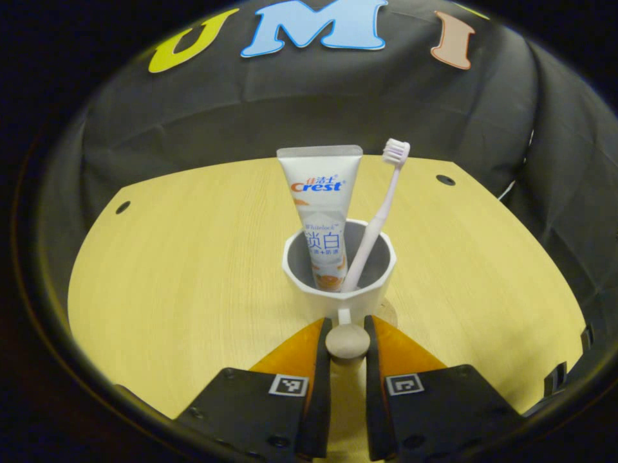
Is the spot at pixel (484,152) in excess of 28 centimeters from the lens? (Y/N) Y.
Given 3 centimeters, is the spot at pixel (259,371) nearer the camera than that? (Y/N) N.
Give me the depth of the spot at pixel (184,319). Report lengths in cm. Number only. 22.1
Need the farther of the spot at pixel (435,168) and the spot at pixel (370,180) from the camera. spot at pixel (435,168)
What distance is there between the spot at pixel (484,152) and the spot at pixel (378,115) in cm? Number only. 44.9
For this image, determine the depth of the spot at pixel (378,115). Report lengths in cm. Number only. 48.2
